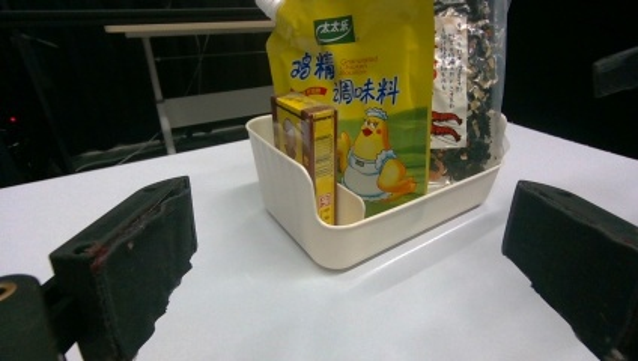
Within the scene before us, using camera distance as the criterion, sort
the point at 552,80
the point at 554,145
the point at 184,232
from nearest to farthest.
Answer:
the point at 184,232, the point at 554,145, the point at 552,80

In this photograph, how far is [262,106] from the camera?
6.286ft

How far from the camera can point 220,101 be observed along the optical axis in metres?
1.772

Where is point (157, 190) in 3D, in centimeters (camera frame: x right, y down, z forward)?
(-3.9, 0.2, 7.8)

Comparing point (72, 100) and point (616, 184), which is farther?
point (72, 100)

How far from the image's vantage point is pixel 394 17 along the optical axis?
0.720 feet

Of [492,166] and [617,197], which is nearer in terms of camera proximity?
[492,166]

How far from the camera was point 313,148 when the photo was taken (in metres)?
0.225

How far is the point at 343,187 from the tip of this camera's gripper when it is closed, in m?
0.140

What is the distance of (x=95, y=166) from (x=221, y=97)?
2.591 feet

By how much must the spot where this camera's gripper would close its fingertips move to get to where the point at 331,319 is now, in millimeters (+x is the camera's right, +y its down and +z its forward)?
(-1, 87, 109)

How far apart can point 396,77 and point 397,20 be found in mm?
37

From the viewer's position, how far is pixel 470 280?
0.833 ft

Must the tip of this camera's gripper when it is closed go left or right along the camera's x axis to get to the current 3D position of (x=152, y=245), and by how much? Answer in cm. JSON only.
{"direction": "left", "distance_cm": 4.5}

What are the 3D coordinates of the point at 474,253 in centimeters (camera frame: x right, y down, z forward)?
(13.5, 6.3, 28.1)

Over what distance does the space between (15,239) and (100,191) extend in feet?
0.292

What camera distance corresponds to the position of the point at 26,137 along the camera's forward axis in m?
1.390

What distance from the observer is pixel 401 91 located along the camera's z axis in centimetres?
23.4

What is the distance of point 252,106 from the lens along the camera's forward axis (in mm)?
1885

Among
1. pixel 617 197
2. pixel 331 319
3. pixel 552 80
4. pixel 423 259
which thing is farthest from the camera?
pixel 552 80

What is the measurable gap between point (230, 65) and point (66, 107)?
2.958 ft

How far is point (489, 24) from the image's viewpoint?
0.962 feet

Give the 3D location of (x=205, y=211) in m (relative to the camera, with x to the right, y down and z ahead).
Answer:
(-0.117, 0.032, 0.337)

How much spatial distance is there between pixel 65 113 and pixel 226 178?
6.174ft

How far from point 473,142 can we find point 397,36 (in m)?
0.143

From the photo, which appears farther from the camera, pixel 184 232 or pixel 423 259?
pixel 423 259

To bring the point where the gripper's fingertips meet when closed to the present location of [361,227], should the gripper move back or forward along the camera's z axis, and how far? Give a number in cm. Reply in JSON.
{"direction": "forward", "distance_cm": 12.4}
